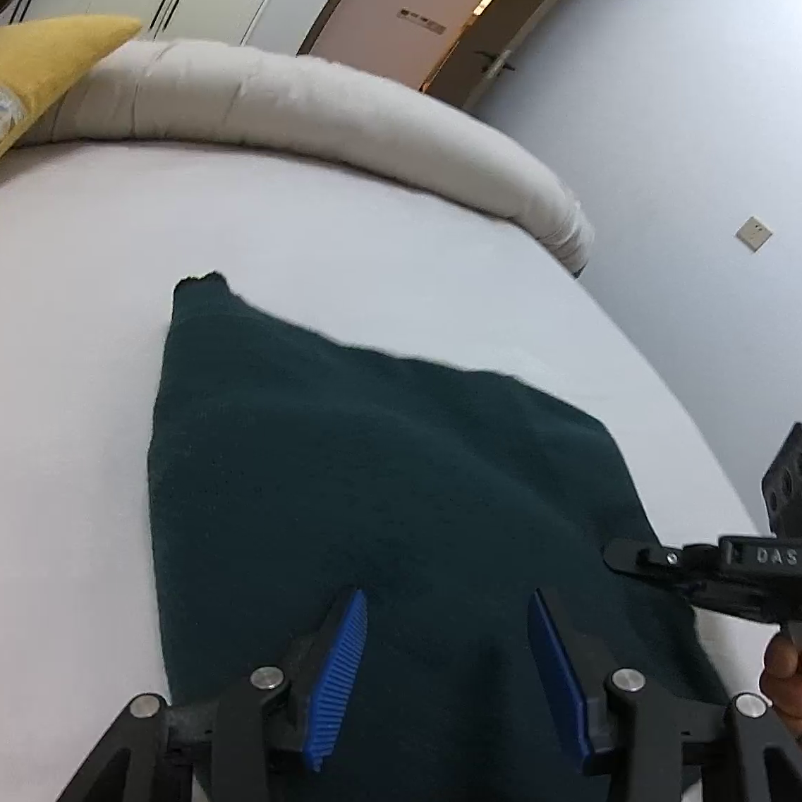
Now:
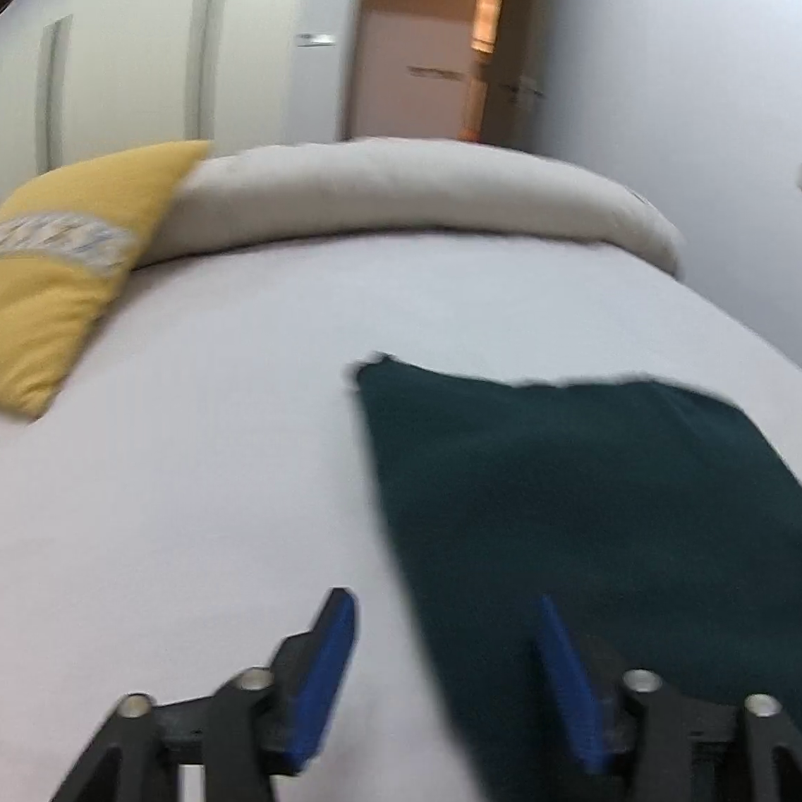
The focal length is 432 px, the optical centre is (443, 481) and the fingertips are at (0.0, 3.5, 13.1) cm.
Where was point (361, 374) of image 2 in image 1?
[179, 291]
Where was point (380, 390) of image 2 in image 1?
[193, 313]
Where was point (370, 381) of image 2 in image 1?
[186, 302]
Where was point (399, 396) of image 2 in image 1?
[211, 324]
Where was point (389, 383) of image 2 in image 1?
[204, 308]
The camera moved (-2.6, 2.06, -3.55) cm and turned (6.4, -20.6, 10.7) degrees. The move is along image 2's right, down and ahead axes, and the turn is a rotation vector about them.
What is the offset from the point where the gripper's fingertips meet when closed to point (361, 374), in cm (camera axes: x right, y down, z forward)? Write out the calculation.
Same point in image 1: (179, 291)
Lens distortion: too large to triangulate
Depth ≈ 27.1 cm
Right of the camera ≈ -5.3 cm
Down from the camera ≈ -6.9 cm
From the fingertips = (right, down, depth) - fingertips = (-5.3, -6.9, 27.1) - (0.0, 3.5, 13.1) = (-5.3, -10.4, 14.0) cm
Is that point where the fingertips would close? no
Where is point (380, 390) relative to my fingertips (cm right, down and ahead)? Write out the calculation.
Same point in image 1: (193, 313)
Lens distortion: too large to triangulate
Depth ≈ 25.7 cm
Right of the camera ≈ -3.8 cm
Down from the camera ≈ -5.6 cm
From the fingertips = (right, down, depth) - fingertips = (-3.8, -5.6, 25.7) - (0.0, 3.5, 13.1) = (-3.8, -9.1, 12.6) cm
Is that point where the fingertips would close? no
